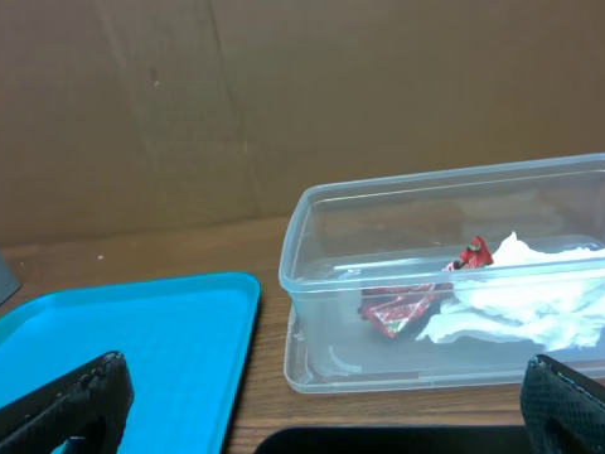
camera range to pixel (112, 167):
0.643 m.
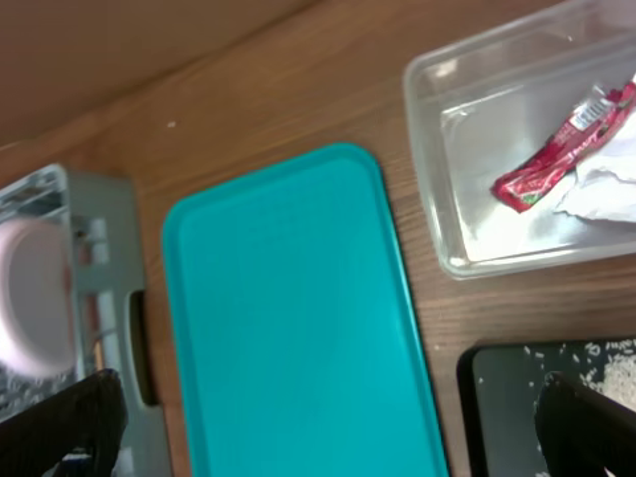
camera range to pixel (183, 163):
0.587 m.
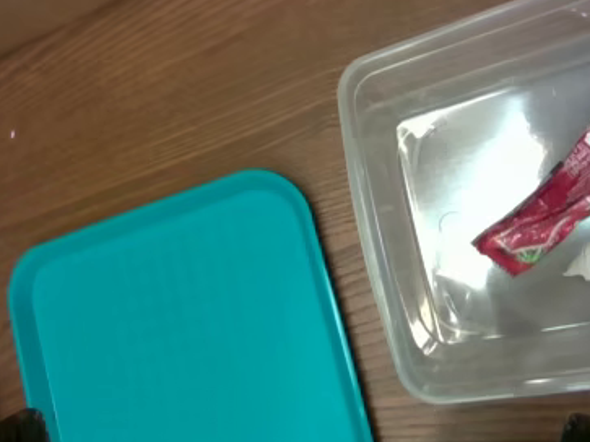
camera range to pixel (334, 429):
0.379 m.
